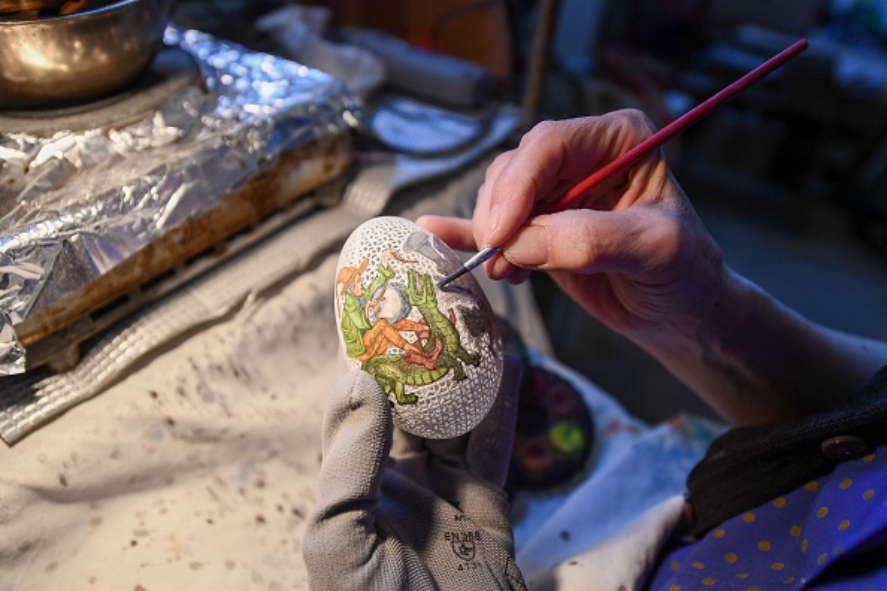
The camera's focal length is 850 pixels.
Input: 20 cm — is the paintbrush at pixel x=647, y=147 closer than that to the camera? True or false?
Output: false
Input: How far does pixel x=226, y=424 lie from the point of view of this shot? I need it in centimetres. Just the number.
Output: 39.0
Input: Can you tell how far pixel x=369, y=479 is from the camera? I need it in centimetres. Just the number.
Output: 29.9
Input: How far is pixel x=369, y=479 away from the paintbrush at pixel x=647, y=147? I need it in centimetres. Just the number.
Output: 16.0
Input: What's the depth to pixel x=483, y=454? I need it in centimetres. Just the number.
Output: 36.2
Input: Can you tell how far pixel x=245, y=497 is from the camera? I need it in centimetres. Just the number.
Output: 37.6
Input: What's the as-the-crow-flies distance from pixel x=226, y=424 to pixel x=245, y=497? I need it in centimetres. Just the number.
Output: 3.6
